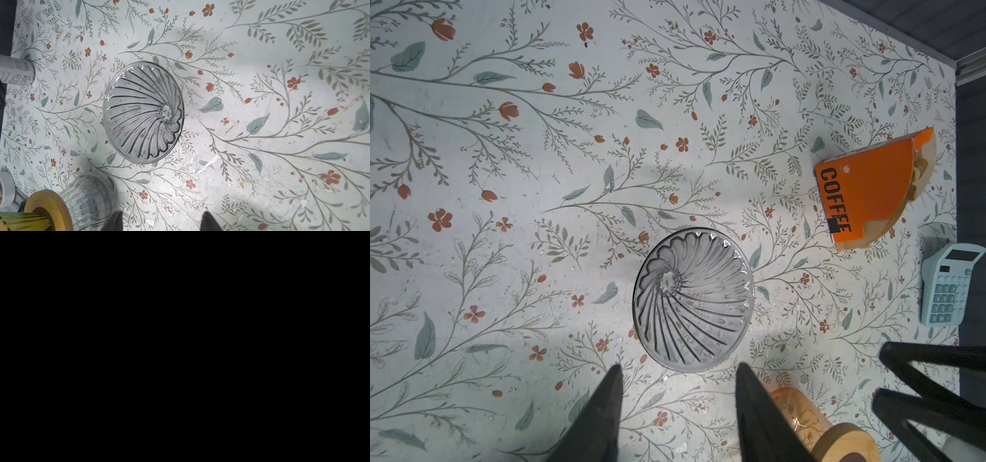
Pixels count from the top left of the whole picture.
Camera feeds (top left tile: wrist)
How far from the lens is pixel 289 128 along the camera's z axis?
0.226 meters

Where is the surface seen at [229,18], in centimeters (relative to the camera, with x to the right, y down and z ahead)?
(5.7, -12.1, 24.6)

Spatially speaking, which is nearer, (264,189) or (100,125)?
(264,189)

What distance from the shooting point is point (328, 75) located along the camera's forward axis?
216 millimetres

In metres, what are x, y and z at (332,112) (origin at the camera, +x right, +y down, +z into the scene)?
(0.159, -0.003, 0.214)

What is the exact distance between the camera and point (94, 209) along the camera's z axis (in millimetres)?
261

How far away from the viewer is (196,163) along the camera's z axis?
26.0cm

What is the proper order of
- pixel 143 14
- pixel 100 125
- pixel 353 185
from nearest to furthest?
pixel 353 185 → pixel 143 14 → pixel 100 125

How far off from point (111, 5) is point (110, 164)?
27.4 centimetres

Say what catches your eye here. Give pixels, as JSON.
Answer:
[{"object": "dripper", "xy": [142, 112]}]

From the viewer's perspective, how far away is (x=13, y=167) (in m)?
0.414

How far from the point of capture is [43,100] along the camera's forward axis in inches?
14.59

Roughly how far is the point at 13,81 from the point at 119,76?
1.115 feet

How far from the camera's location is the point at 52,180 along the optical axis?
0.362 m

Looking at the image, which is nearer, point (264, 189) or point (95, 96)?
point (264, 189)

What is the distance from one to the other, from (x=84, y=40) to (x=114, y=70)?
97 millimetres

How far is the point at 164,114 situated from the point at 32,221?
0.221 metres

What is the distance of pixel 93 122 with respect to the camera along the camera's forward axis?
1.058 ft
